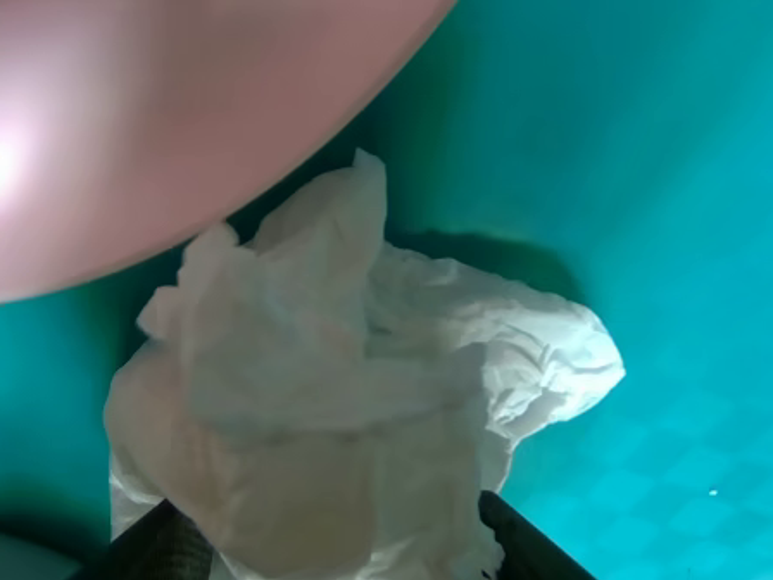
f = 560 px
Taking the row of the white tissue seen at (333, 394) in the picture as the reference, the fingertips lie below it.
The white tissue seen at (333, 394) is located 30 millimeters from the end effector's fingertips.
